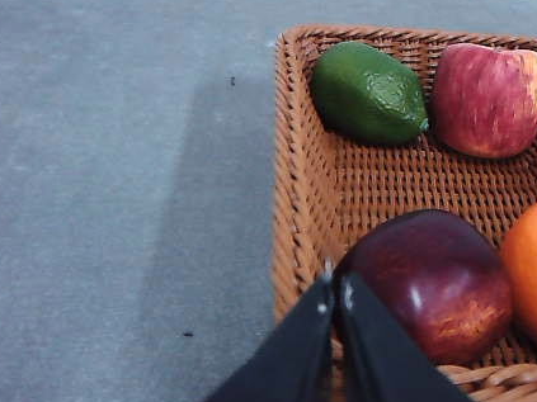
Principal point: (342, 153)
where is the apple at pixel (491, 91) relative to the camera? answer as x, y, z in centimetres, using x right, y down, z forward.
(8.6, -3.6, 33.5)
